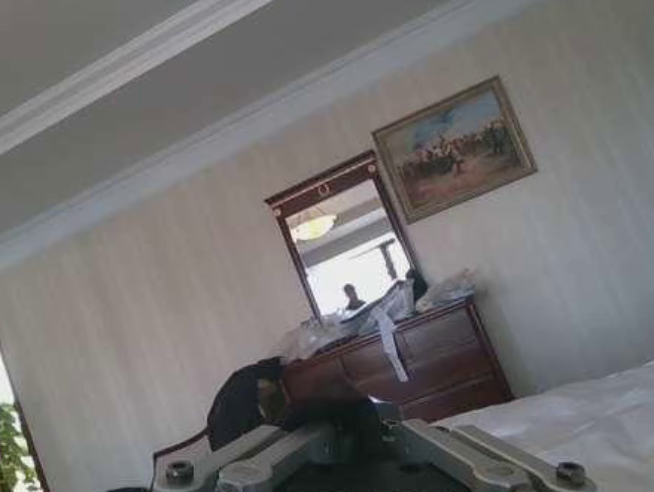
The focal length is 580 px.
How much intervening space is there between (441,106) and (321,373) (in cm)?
171.0

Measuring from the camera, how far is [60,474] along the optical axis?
404.9 cm

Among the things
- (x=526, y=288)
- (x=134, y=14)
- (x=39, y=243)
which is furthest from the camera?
(x=39, y=243)

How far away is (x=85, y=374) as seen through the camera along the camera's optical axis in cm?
405.0

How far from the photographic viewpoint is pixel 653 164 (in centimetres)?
319.7

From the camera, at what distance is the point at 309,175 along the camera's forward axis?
145.73 inches

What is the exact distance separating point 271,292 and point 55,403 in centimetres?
182.7

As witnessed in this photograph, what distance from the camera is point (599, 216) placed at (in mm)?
3253

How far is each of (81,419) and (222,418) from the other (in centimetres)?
165.5

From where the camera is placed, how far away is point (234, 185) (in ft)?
12.562

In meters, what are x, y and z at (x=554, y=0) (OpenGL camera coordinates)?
(1.288, 1.383, -3.369)

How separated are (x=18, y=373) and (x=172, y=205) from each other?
172.8 centimetres

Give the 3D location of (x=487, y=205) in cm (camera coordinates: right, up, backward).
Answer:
(93.3, 23.4, -341.5)

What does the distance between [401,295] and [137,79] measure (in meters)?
1.745

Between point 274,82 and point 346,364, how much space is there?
1.741 m

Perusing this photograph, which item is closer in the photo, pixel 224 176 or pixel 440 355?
pixel 440 355

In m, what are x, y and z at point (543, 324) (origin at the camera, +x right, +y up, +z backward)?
(1.226, -0.448, -3.300)

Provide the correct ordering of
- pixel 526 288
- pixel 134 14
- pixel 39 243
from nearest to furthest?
pixel 134 14
pixel 526 288
pixel 39 243

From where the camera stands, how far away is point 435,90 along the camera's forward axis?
3.522 m

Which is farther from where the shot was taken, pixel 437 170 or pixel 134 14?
pixel 437 170

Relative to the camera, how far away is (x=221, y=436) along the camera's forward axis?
9.687 ft

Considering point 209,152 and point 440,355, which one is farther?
point 209,152

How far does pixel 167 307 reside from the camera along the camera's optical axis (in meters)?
3.916
